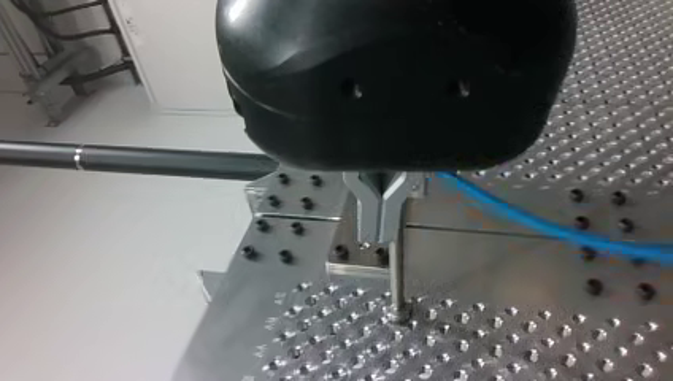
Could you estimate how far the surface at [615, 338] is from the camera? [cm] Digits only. 28.8
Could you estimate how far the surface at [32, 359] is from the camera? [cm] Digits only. 117.4
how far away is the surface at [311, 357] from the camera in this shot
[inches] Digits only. 11.8
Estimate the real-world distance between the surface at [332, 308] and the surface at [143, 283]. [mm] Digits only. 1147
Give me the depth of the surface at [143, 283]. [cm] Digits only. 132.9
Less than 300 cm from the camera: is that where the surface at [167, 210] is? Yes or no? Yes.
